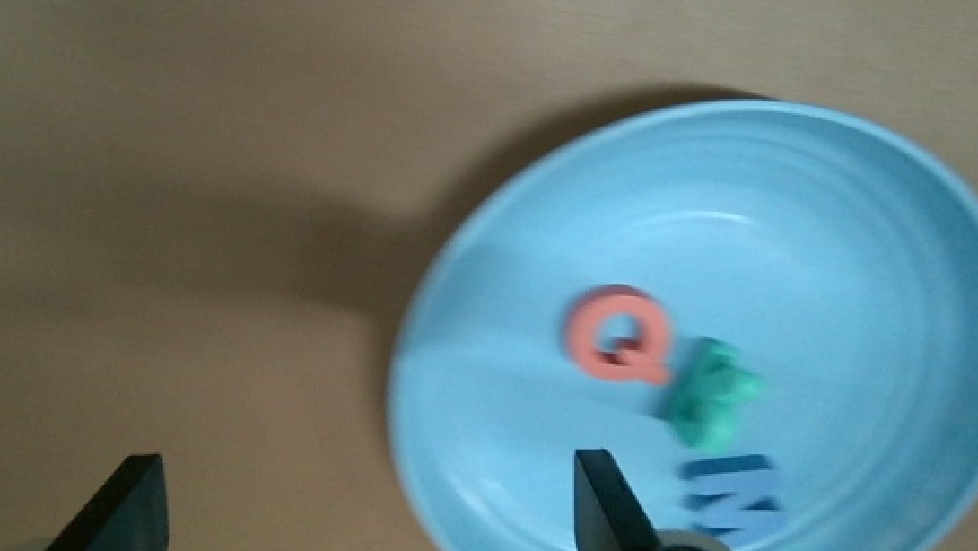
Q: fingertips to the blue plate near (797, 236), forward component along the gripper's pointing direction only?
A: 62 millimetres
Q: What's the planar correction from the current tool axis to the blue plate?
A: Right 134 millimetres, up 44 millimetres
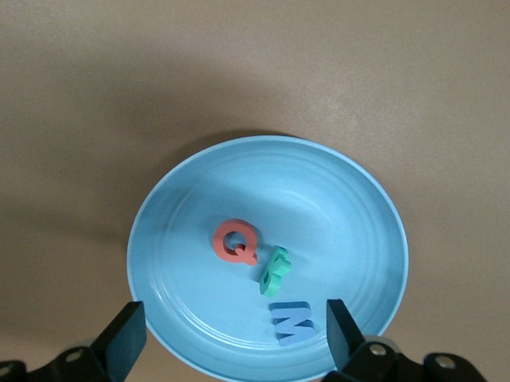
Q: fingertips to the blue plate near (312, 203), forward component along the gripper's pointing direction only?
A: 63 millimetres
Q: What's the planar correction from the current tool axis to the blue plate?
A: Right 52 millimetres, up 45 millimetres
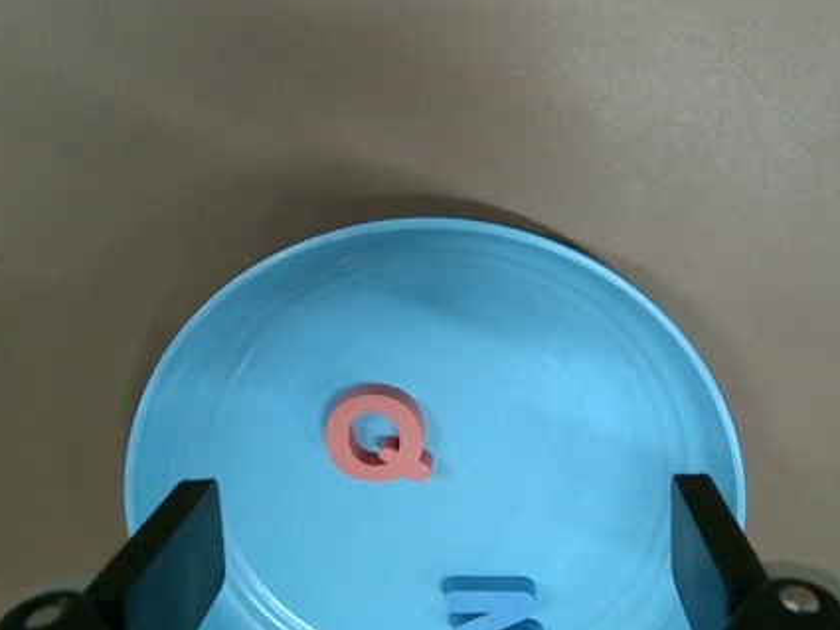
Q: fingertips to the blue plate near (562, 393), forward component along the gripper's pointing direction only?
A: 89 millimetres
Q: What's the planar correction from the current tool axis to the blue zigzag letter?
A: Right 9 millimetres, down 91 millimetres
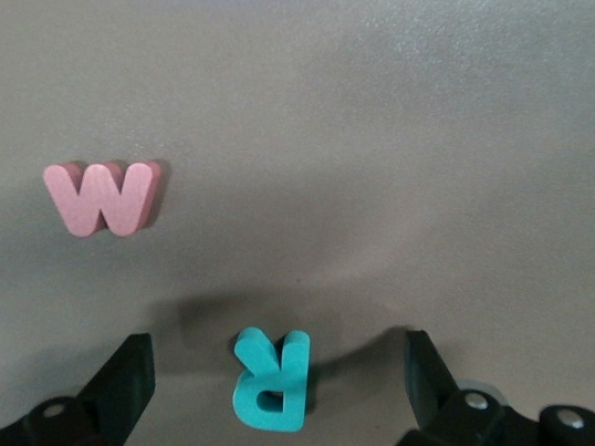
Q: What's the planar correction from the current tool axis to the teal letter?
A: Left 1 millimetre, down 9 millimetres
